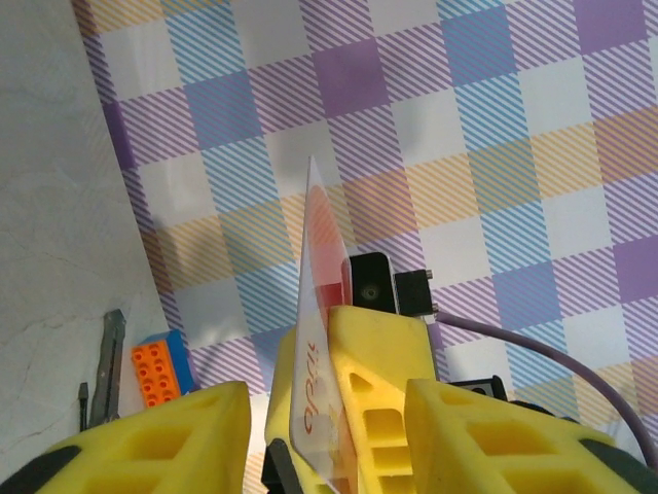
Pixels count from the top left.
1. So how far away from us is the card seen at (308, 340) in this picture? Give it in millimetres.
86
2. Estimate the distance from the camera to the block seen at (159, 368). Give it in millimetres.
393
3. Answer this for the image: pixel (365, 410) closer to the camera than pixel (557, 313)?
yes
4. From where this photo was taken, how far away is pixel (419, 131)? Give it in millimetres.
547
5. Am I right that pixel (37, 253) is closer to the camera than pixel (285, 107), or not?
yes
6. How far from the camera would you say pixel (620, 367) is? Give it in millimetres.
592
